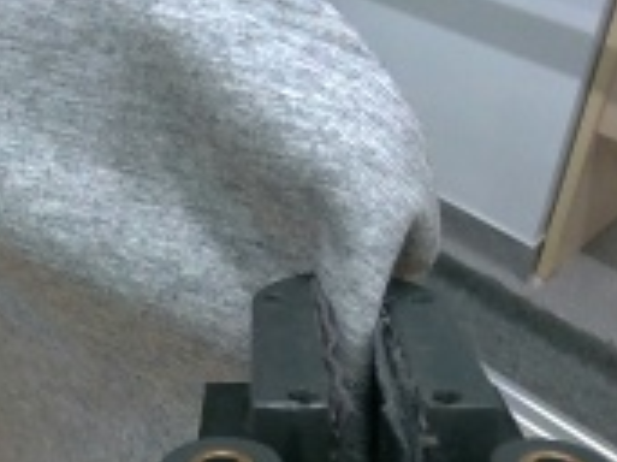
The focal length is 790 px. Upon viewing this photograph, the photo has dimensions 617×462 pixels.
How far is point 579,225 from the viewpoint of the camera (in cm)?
150.1

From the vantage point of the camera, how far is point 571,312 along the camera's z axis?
56.50 inches

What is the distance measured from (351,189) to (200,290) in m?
0.025

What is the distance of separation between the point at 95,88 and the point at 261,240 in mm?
38

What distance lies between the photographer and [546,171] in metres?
1.398

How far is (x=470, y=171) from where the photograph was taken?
4.966 feet

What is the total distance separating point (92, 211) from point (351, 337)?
0.147ft

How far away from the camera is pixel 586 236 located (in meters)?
1.572

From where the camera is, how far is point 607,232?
1.634 metres

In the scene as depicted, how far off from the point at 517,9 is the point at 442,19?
15.0 centimetres

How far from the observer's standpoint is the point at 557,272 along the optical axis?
59.90 inches

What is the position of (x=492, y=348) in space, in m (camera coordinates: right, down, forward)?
(0.316, 0.203, 1.355)

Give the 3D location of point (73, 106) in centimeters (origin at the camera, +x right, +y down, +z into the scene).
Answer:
(-3.7, -1.9, 12.2)

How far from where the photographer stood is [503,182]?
147.2 centimetres

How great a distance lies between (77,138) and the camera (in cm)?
12.1

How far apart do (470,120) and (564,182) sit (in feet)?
0.660

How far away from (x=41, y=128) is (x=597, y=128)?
132.2 cm

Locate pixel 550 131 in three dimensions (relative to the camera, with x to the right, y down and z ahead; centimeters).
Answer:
(40.7, -16.6, 136.0)
